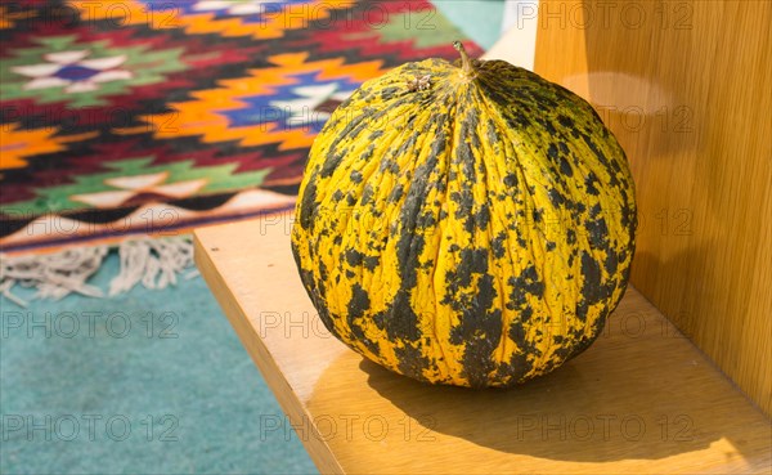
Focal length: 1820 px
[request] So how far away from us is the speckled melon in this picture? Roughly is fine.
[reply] About 1122 millimetres
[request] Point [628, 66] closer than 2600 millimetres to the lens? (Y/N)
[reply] Y
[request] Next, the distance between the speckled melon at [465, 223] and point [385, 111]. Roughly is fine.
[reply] About 94 millimetres
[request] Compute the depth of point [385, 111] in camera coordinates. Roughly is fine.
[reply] About 1159 millimetres
